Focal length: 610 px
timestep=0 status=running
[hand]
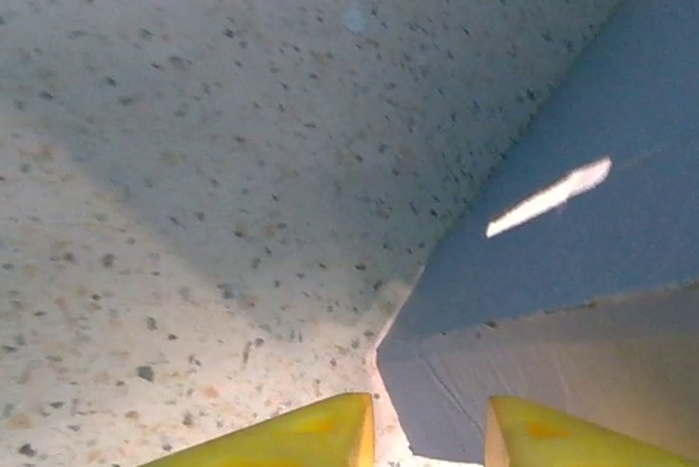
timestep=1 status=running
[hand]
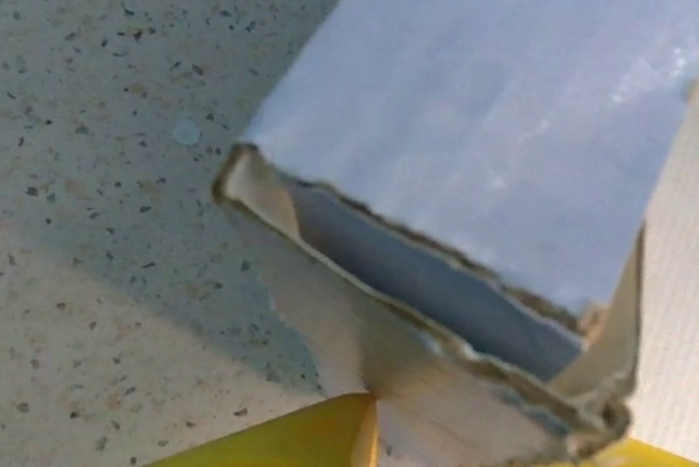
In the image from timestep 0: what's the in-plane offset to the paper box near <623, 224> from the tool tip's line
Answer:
Shift 30 mm right and 27 mm up.
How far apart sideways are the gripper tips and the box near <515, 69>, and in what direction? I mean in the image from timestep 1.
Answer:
Roughly 7 mm right for the box near <515, 69>.
